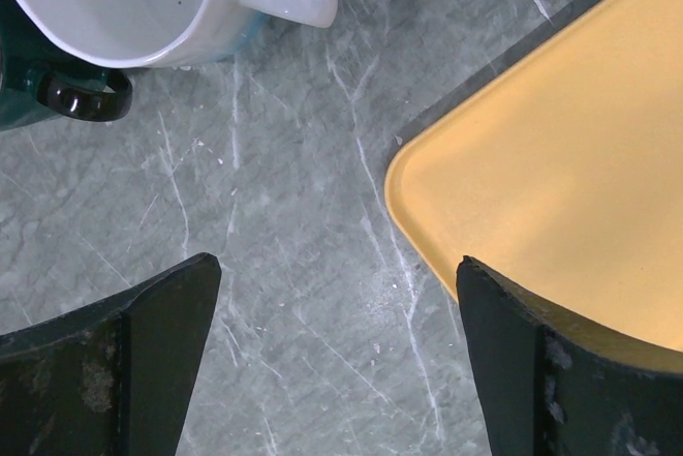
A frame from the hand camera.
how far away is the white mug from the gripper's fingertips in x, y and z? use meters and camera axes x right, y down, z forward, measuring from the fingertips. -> (-0.108, -0.118, 0.077)
